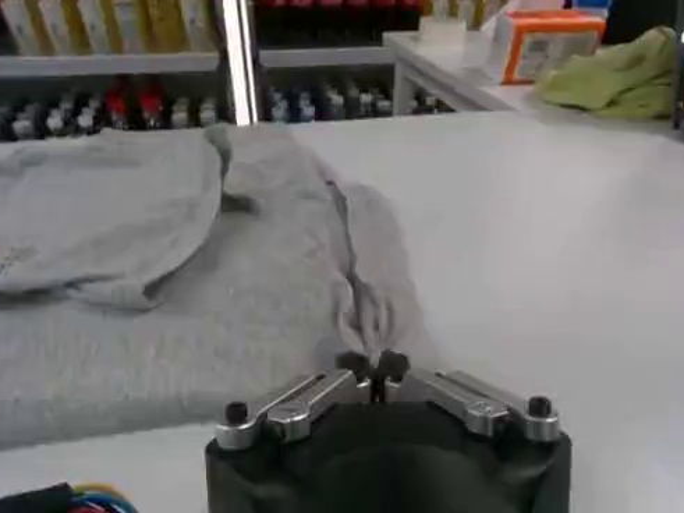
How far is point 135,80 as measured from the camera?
4.267ft

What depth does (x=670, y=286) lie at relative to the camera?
28.2cm

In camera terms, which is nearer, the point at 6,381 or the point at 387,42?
the point at 6,381

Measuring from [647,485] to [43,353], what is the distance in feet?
0.90

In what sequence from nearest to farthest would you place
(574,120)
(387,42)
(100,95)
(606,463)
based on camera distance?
(606,463) < (574,120) < (387,42) < (100,95)

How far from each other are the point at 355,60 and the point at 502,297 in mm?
1076

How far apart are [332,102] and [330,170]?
3.044 ft

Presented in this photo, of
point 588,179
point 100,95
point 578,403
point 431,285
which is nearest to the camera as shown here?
point 578,403

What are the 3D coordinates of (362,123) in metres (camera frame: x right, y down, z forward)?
(0.024, -0.151, 0.525)

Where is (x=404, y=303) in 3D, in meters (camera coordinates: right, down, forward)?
(0.036, 0.027, 0.263)

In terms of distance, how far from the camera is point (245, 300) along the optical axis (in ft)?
0.85

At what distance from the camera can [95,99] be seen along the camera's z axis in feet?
4.21

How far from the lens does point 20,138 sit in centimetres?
116.7

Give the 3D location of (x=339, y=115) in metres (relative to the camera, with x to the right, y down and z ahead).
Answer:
(-0.006, -0.387, 1.273)

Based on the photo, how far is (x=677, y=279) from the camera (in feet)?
0.95

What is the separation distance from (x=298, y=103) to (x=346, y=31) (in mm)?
236

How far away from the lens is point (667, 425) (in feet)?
0.65

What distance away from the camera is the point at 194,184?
37.3 centimetres

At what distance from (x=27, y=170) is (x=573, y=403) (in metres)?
0.43

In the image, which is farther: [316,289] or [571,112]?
[571,112]

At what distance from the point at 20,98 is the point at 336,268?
4.652 feet

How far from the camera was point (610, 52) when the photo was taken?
22.56 inches

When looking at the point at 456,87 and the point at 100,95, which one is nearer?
the point at 456,87
